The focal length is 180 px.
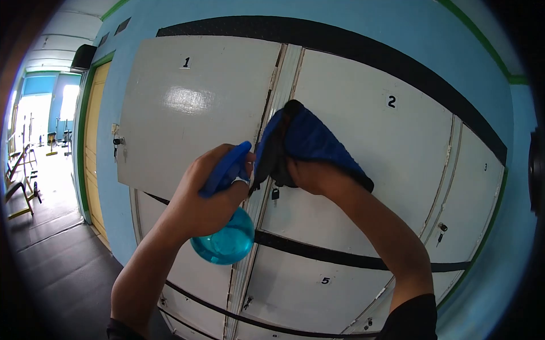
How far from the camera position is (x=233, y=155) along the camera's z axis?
19.7 centimetres

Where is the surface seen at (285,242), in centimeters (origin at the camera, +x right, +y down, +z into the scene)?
(3.0, 17.3, 39.3)

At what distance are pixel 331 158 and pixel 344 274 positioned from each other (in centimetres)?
34.0

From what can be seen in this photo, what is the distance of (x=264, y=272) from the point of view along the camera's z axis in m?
0.453

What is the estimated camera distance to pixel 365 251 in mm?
359

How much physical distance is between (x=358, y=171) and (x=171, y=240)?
11.80 inches

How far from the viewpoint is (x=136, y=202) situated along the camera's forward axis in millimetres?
485

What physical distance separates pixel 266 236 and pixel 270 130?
249mm

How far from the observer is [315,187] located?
31.4 cm

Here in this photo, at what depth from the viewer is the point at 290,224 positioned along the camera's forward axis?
1.255 feet

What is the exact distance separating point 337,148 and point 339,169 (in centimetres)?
4.1

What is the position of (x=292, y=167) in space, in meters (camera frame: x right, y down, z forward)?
(0.038, -0.005, 0.331)

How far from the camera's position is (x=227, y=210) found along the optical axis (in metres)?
0.175

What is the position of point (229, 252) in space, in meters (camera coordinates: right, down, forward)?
(-0.061, 0.117, 0.224)

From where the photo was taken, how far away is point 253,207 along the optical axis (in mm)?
392

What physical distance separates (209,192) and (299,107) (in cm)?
23.1

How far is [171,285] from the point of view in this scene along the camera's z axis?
537mm
